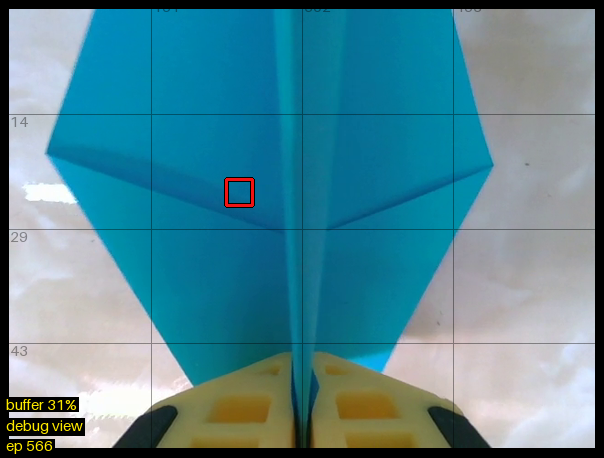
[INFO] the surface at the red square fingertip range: 1.9 inches
